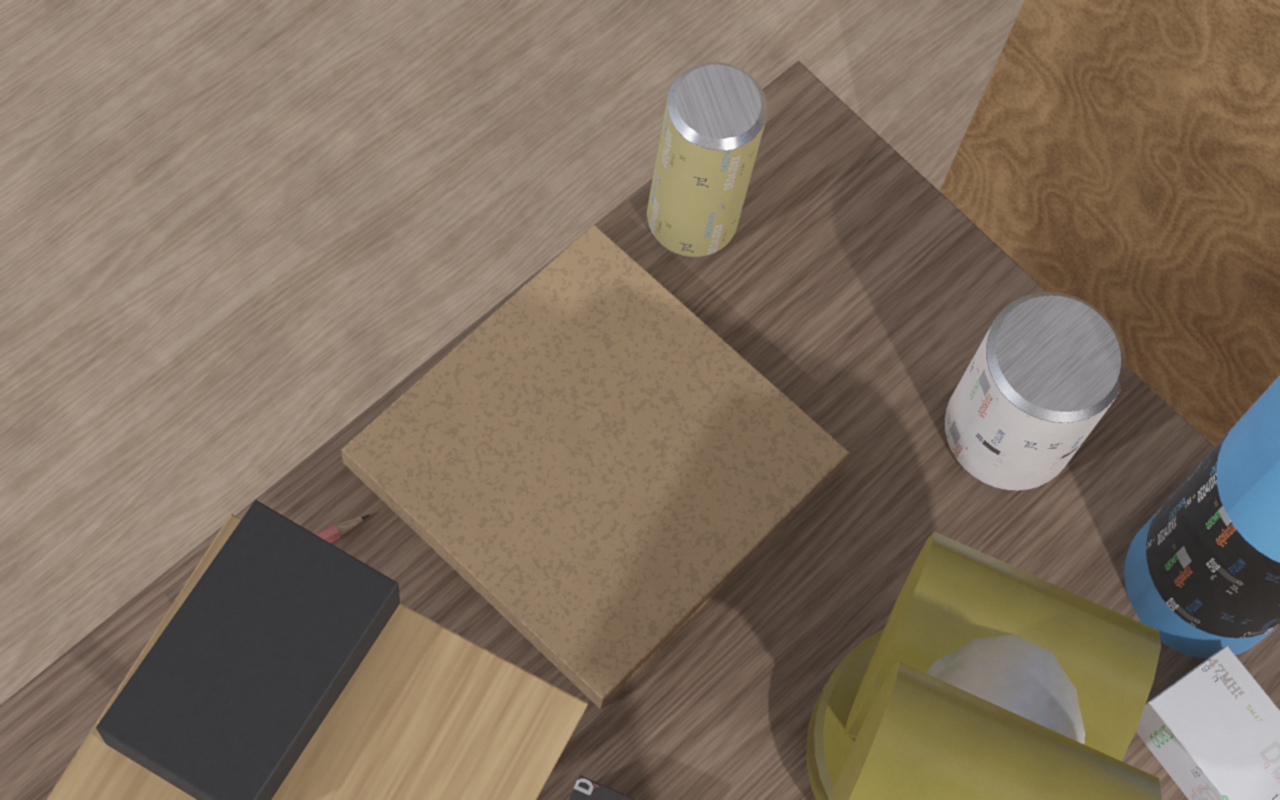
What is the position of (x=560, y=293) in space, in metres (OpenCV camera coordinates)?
(-0.044, -0.060, 1.205)

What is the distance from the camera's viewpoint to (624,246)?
1243mm

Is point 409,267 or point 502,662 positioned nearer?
point 502,662

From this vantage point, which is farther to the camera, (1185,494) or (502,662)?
(1185,494)

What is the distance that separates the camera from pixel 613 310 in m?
1.204

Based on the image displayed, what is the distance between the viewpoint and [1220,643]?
45.25 inches

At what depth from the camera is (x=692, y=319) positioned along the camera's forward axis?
1206 mm

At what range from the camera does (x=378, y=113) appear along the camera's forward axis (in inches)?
83.82

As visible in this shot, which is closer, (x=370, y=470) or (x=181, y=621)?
(x=181, y=621)

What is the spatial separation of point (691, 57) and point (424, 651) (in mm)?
1368

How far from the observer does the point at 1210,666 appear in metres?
1.132

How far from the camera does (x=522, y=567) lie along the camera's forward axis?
1.142 metres

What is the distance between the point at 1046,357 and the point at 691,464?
0.654ft

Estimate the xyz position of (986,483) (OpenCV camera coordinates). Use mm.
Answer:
(193, 46, 1199)

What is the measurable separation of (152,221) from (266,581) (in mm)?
1254

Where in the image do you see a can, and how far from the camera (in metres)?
[1034, 390], 1.108 metres

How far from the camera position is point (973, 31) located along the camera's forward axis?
222.3 cm

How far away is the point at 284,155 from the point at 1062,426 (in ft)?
3.833
